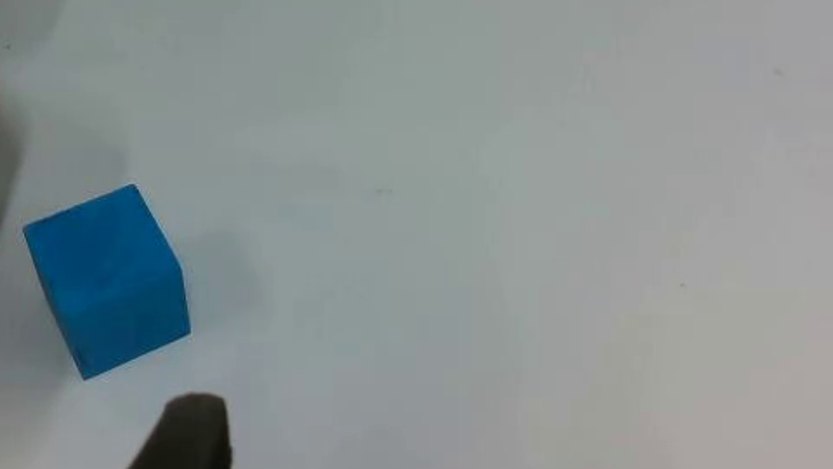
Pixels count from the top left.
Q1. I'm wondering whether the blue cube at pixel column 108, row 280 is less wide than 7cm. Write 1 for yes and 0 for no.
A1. 1

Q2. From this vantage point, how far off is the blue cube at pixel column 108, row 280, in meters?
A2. The depth is 0.407m.

